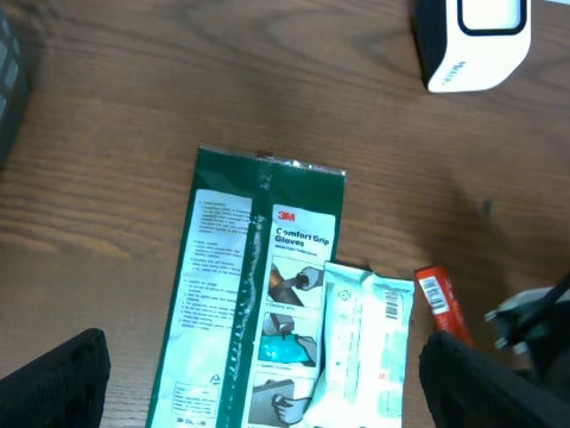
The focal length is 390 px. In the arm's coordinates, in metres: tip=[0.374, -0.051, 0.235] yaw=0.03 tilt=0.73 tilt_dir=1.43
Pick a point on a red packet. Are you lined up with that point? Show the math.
Red packet: pixel (431, 277)
Spot straight below the gripper: (218, 326)
Offset right in the picture ≈ 0.195 m
Offset up in the picture ≈ 0.043 m
Picture right, in the arm's axes = (cos(yaw), sin(yaw)) = (cos(0.03), sin(0.03)) = (1.000, 0.030)
Picture up, in the arm's axes = (-sin(yaw), cos(yaw)) = (-0.030, 1.000)
Move = offset right × picture right + offset up × picture up = 0.195 × (1.000, 0.030) + 0.043 × (-0.030, 1.000) = (0.194, 0.049) m
Goal = tip + move = (0.374, -0.051) + (0.194, 0.049) = (0.568, -0.002) m
Length of the move = √(0.194² + 0.049²) = 0.200 m
Lined up (within 0.02 m)? 0.200 ≥ 0.02, so no
